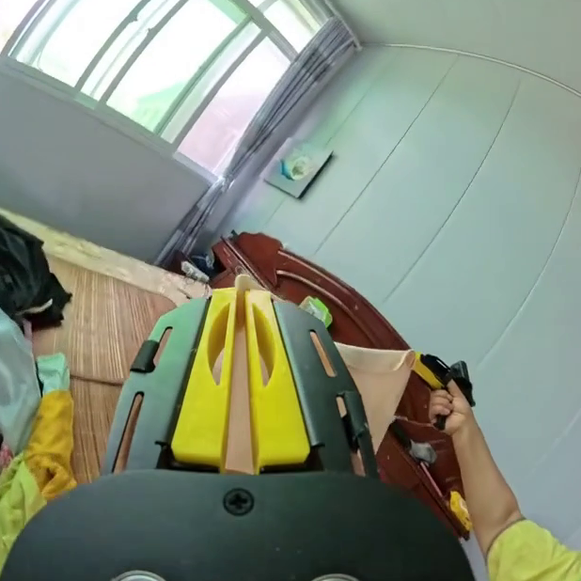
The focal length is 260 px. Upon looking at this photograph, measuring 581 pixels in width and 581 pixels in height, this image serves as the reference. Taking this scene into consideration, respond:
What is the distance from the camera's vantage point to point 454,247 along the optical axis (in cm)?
163.7

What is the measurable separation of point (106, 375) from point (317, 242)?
1.93m

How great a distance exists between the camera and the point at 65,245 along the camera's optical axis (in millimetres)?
1373

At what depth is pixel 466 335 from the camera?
149.5 centimetres

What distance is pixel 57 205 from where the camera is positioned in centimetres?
189.3

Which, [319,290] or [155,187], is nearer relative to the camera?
[319,290]

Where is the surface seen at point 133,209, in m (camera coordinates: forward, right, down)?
(2.448, -1.673, -0.905)

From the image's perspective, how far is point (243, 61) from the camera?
87.93 inches

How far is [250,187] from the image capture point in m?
3.08

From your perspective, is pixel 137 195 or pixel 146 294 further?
pixel 137 195

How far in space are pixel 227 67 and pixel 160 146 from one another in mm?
1149

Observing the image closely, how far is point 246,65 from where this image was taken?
2.29 m

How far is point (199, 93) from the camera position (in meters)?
2.25

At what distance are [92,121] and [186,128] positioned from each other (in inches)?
39.23

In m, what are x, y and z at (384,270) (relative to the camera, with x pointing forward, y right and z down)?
(1.928, 0.697, -0.149)

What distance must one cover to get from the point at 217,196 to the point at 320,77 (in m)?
1.92

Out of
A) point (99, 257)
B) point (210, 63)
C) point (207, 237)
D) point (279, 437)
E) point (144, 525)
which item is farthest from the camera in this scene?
point (207, 237)

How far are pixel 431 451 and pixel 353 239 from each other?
5.371ft

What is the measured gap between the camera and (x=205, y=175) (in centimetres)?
280.5

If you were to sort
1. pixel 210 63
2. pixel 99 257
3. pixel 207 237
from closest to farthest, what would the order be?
pixel 99 257, pixel 210 63, pixel 207 237

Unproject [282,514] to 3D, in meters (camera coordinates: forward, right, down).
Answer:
(0.044, 0.001, 0.046)

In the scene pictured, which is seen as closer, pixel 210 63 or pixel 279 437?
pixel 279 437

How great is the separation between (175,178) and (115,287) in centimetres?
164.1
